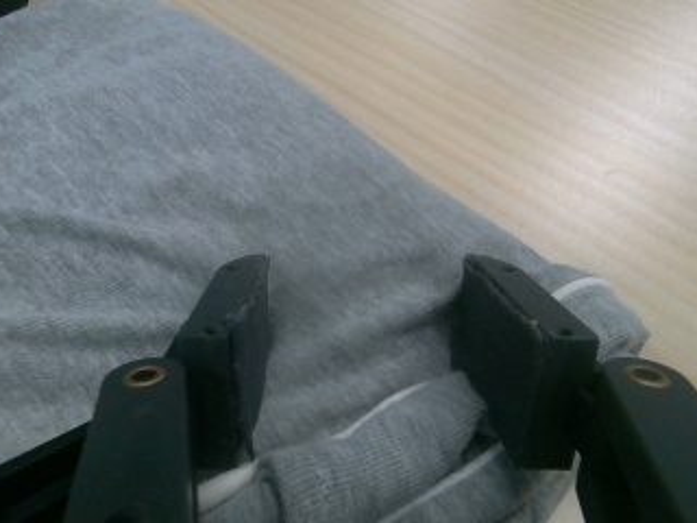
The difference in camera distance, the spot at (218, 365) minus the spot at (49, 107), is -7.5cm.
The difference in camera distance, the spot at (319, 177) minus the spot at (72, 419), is 5.3cm.
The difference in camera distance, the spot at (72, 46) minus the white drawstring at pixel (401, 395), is 7.4cm.
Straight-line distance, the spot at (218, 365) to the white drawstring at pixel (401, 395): 3.9cm.
